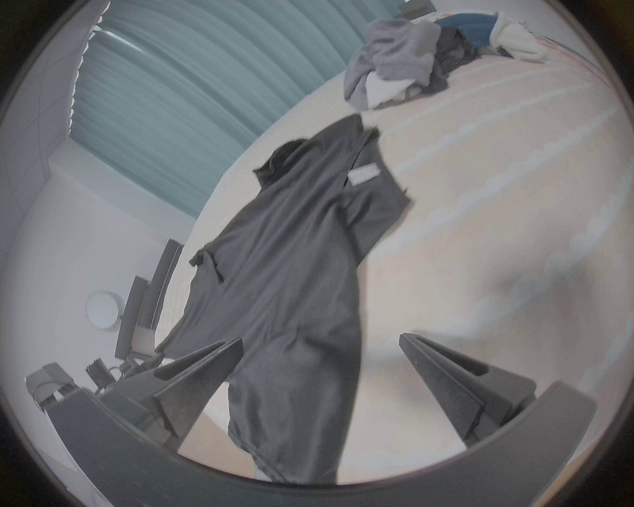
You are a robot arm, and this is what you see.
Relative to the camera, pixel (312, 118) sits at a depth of 44 centimetres.
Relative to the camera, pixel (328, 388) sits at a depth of 10 centimetres.
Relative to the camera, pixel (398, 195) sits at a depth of 14 centimetres.
